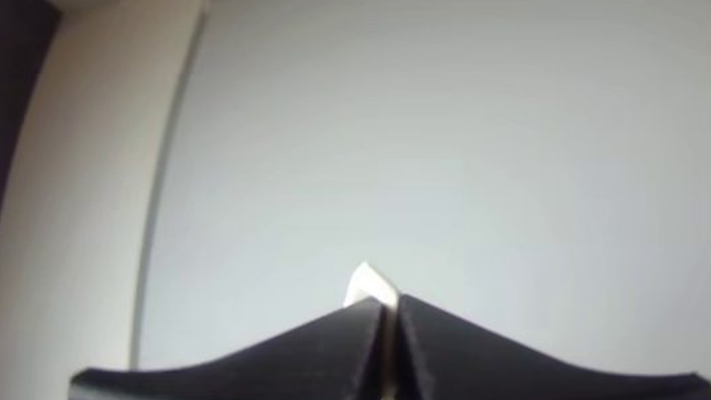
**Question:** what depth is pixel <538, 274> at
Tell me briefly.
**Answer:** From where the picture was taken, pixel <538, 274> is about 52.3 cm away.

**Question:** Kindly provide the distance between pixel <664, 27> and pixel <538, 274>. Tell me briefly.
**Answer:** In the real scene, pixel <664, 27> and pixel <538, 274> are separated by 41.8 cm, point to point.

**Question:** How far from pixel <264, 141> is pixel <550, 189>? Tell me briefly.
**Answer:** Measured point to point, pixel <550, 189> and pixel <264, 141> are 40.3 cm apart.

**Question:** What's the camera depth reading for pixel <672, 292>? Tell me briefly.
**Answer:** Looking through the camera, pixel <672, 292> is about 47.6 cm away.

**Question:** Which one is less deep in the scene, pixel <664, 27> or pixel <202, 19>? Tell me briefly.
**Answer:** Between pixel <664, 27> and pixel <202, 19>, the one closer to the camera is pixel <664, 27>.

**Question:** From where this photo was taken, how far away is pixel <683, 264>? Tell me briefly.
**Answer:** Pixel <683, 264> sits 47.9 cm from the camera.

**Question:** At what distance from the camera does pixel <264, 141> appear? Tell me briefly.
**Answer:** From the viewpoint of this photo, pixel <264, 141> is 66.3 cm away.

